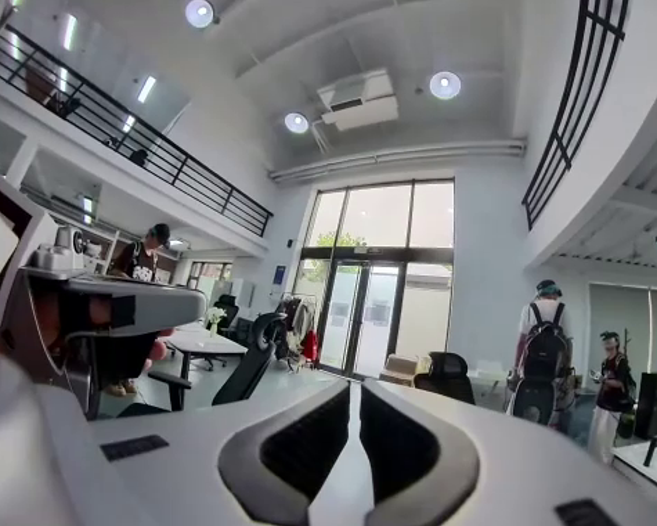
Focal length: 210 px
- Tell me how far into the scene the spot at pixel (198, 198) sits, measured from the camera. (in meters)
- 4.507 m
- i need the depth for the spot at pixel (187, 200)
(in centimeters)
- 386.1 cm
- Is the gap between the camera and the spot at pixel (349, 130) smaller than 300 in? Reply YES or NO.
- YES
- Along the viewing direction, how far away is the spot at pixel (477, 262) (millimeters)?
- 3107 mm
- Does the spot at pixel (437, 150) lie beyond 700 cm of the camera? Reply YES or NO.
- NO
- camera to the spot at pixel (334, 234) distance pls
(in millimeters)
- 5231 mm
